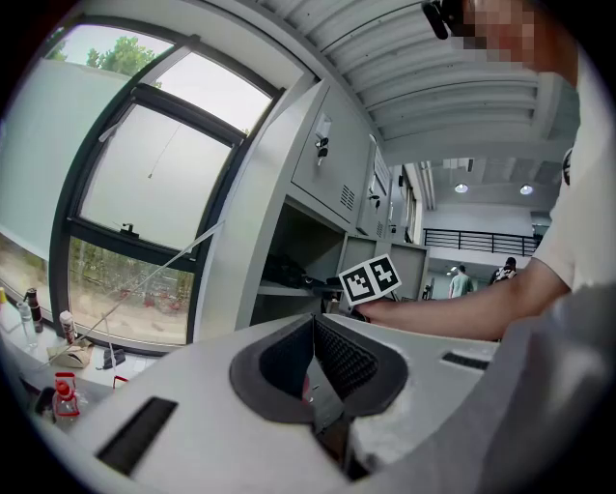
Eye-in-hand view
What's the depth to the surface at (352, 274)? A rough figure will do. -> Estimated at 25 centimetres.
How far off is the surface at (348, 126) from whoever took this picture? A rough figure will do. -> Depth: 41 centimetres.
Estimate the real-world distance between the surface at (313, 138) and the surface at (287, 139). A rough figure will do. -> Just about 7 centimetres.
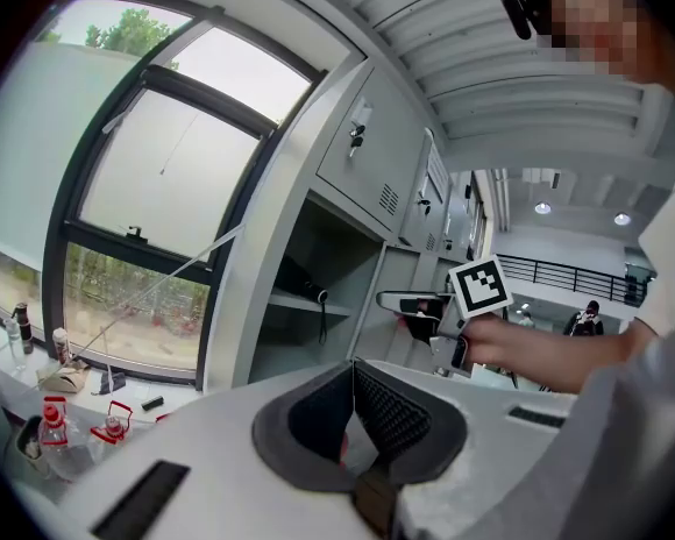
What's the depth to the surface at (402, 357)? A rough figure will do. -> Estimated at 36 centimetres.
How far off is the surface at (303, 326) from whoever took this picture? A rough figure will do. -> Depth: 64 centimetres.
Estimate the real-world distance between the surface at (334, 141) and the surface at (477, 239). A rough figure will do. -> Just about 583 centimetres.
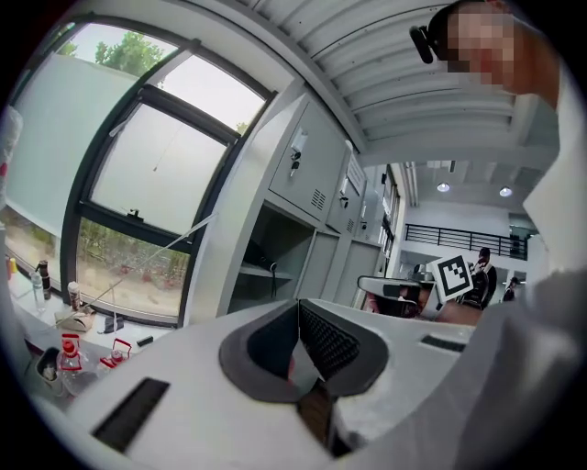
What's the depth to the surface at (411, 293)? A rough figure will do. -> Estimated at 18 centimetres.
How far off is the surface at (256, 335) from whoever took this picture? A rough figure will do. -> Depth: 6 centimetres.
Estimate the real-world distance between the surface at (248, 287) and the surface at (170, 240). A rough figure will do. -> Just about 57 centimetres.
